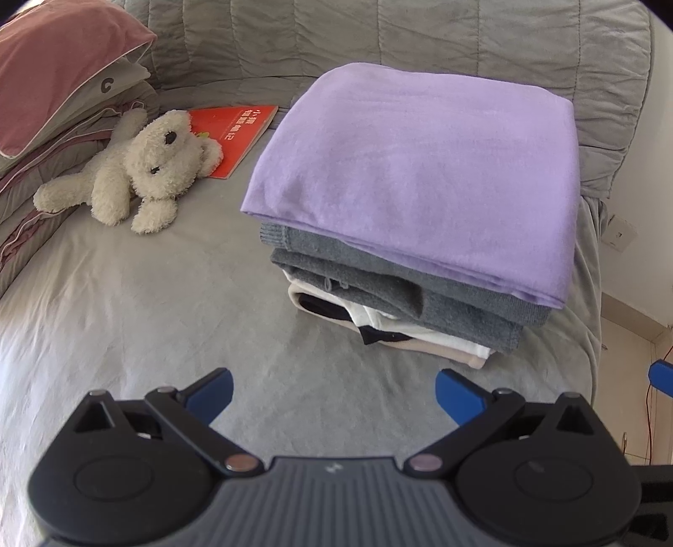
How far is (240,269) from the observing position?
332 millimetres

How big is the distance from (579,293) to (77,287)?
0.650 meters

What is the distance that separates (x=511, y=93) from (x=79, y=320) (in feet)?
1.656

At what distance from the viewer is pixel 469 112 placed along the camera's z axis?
154mm

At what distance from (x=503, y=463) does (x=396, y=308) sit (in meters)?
0.166

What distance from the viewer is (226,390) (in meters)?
0.126

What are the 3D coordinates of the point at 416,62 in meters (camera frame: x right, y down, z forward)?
(0.116, -0.330, 0.344)

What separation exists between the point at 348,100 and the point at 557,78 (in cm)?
33.7

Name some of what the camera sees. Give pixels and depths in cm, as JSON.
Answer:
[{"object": "bed", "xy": [147, 303], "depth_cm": 31.7}]

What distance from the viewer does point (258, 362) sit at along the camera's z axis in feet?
0.904

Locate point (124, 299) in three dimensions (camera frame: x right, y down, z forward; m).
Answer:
(-0.255, 0.004, 0.322)

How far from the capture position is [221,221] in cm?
37.3

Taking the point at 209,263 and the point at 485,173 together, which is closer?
the point at 485,173

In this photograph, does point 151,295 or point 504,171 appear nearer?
point 504,171

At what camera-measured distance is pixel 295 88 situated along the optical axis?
44.6cm

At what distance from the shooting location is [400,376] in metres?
0.259

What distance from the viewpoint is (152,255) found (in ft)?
1.156

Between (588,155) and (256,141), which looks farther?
(256,141)
